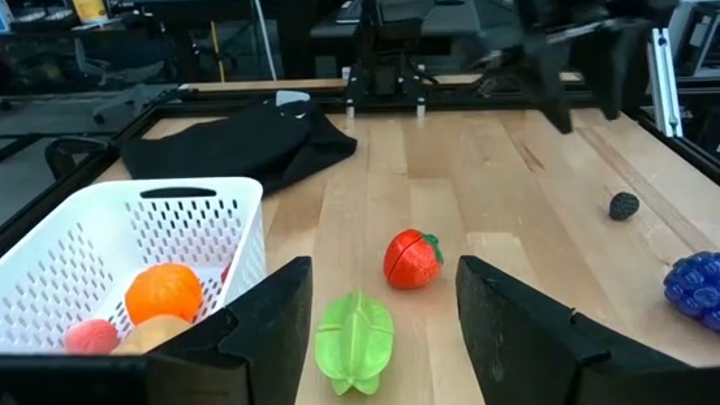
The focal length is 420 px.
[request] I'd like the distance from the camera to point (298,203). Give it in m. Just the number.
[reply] 0.449
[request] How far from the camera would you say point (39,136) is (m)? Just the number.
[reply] 2.745
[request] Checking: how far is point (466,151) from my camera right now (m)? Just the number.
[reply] 0.541
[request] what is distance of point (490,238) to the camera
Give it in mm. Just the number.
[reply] 391
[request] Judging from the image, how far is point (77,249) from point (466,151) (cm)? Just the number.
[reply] 43.0
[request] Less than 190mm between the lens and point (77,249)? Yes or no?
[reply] No
